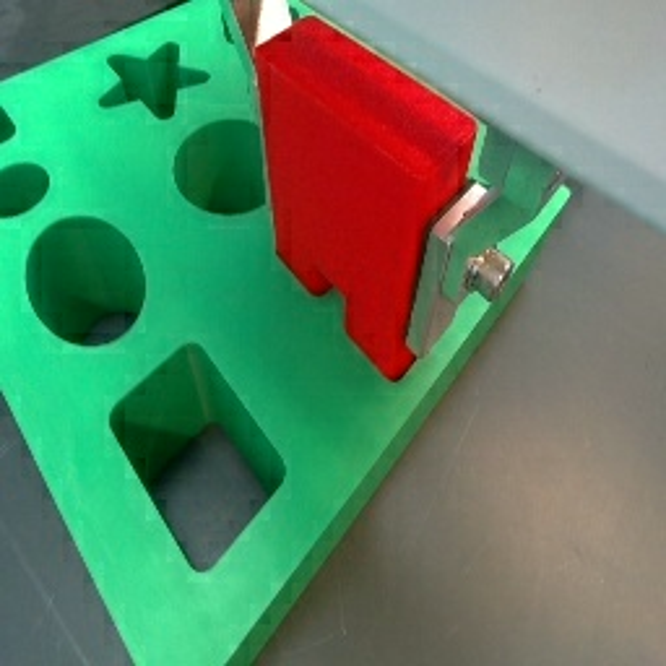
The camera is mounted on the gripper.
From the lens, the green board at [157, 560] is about 0.114 m away.
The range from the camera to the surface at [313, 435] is 0.134 m.
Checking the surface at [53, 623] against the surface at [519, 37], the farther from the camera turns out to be the surface at [53, 623].
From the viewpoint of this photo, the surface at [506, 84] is 0.064 m away.
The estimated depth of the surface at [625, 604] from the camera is 0.167 m.
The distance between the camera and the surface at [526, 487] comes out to 0.187 m.
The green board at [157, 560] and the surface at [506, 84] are 0.120 m apart.
